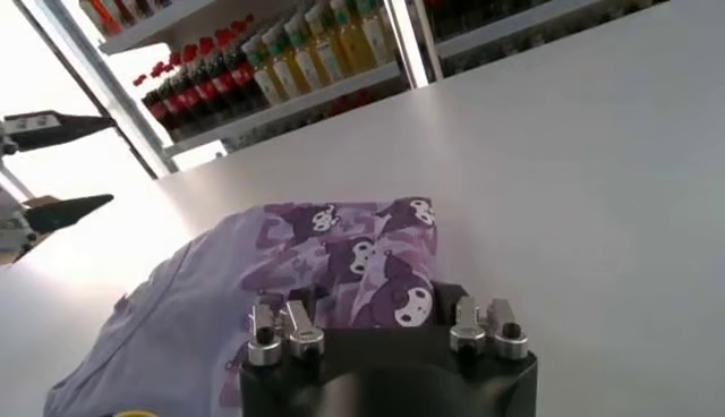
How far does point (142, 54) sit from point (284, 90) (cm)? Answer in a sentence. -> The Euclidean distance from point (284, 90) to point (142, 54) measures 110.2 cm.
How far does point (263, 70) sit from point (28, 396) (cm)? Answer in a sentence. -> The Euclidean distance from point (28, 396) to point (263, 70) measures 96.9 cm.
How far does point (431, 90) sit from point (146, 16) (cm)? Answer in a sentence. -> The Euclidean distance from point (146, 16) to point (431, 90) measures 104.4 cm.
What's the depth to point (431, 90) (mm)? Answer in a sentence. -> The estimated depth of point (431, 90) from the camera is 535 mm.
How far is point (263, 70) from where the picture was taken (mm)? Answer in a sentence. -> Looking through the camera, point (263, 70) is about 1111 mm away.
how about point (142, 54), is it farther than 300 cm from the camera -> no
